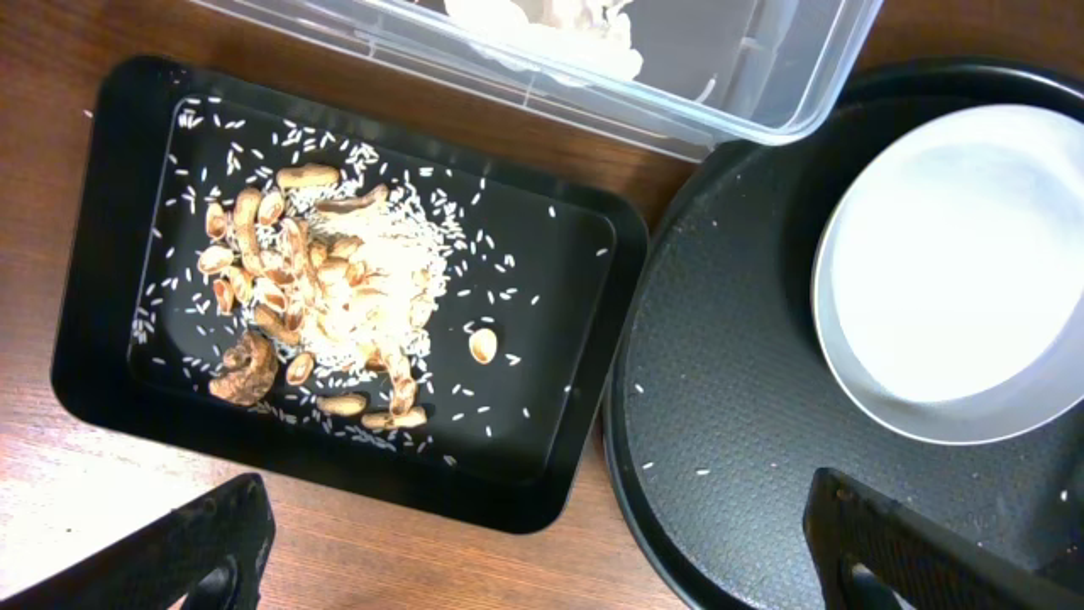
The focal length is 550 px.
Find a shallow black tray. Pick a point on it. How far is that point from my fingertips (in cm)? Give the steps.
Where the fingertips would meet: at (537, 500), depth ≈ 9.5 cm
Shallow black tray: at (483, 476), depth ≈ 33.1 cm
Forward = object depth - fingertip depth = 33.1 - 9.5 = 23.6 cm
Right of the fingertips ≈ -3.5 cm
Down from the fingertips ≈ 6.9 cm
Distance = √(forward² + right² + down²) = √(23.6² + (-3.5)² + 6.9²) = 24.8 cm
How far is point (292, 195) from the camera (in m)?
0.300
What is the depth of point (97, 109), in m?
0.252
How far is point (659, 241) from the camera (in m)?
0.306
